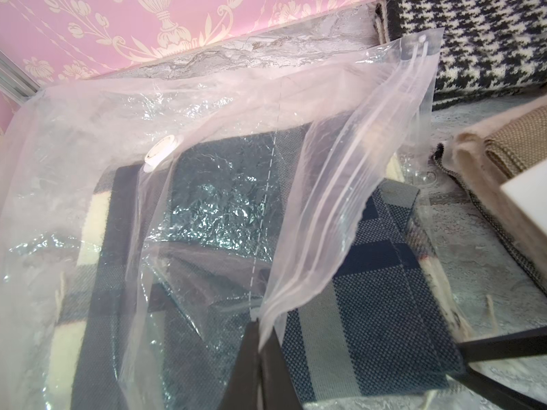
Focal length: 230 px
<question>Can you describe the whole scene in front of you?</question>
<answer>A clear plastic bag lies over a folded navy, grey and cream checked cloth, with dark gripper fingers at the bottom edge of the view. A black-and-white houndstooth fabric is at the top right, and beige folded fabric is on the right. Behind them is a pink surface with a pale floral pattern.</answer>
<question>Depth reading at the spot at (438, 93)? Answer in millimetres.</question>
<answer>281</answer>
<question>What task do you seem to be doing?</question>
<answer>Handling a zip bag with folded fabric</answer>
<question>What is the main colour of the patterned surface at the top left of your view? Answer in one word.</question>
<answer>Pink</answer>
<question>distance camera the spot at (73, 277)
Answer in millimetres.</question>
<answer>259</answer>
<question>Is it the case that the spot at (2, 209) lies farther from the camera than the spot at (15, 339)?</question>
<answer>Yes.</answer>
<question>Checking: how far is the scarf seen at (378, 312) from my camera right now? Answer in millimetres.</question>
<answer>175</answer>
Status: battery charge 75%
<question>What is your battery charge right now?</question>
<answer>My battery charge is 75%.</answer>
